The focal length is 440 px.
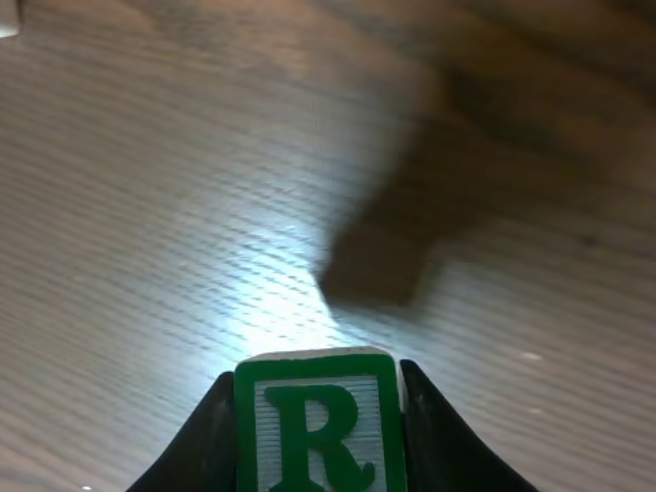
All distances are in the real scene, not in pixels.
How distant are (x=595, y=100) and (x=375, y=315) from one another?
0.255ft

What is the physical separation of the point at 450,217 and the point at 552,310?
0.038 m

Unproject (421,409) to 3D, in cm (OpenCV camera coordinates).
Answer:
(1.5, 2.7, 7.5)

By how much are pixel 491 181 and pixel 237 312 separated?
0.084 m

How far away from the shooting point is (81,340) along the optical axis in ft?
0.509

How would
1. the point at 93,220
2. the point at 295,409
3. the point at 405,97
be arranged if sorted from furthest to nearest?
the point at 93,220 > the point at 405,97 > the point at 295,409

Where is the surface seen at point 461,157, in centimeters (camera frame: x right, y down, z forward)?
(3.4, -2.3, 11.6)

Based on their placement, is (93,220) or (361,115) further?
(93,220)

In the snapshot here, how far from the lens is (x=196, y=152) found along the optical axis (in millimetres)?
128

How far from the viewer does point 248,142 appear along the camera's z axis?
0.408ft

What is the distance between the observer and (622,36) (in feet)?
0.337

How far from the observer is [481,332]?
0.419 feet

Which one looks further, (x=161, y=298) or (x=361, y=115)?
(x=161, y=298)

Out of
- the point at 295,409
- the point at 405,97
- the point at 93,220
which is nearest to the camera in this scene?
the point at 295,409

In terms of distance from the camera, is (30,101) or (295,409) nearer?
(295,409)

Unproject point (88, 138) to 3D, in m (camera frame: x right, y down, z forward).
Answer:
(-0.074, -0.033, 0.133)

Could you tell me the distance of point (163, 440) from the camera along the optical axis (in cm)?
16.1

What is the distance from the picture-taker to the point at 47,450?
17.4 cm

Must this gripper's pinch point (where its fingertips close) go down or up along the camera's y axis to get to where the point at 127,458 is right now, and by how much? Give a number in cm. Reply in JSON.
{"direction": "down", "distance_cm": 4.8}

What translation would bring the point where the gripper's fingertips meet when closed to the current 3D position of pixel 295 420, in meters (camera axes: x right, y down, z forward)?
(-0.001, -0.003, -0.014)

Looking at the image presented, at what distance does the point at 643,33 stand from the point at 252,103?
0.308 feet

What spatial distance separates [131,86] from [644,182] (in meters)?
0.138

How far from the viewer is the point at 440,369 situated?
0.133m

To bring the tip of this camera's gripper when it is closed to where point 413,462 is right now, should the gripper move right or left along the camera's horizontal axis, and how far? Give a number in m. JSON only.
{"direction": "right", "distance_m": 0.020}

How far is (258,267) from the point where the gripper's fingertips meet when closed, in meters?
0.051

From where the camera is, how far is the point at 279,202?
128 mm

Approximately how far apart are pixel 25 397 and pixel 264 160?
139mm
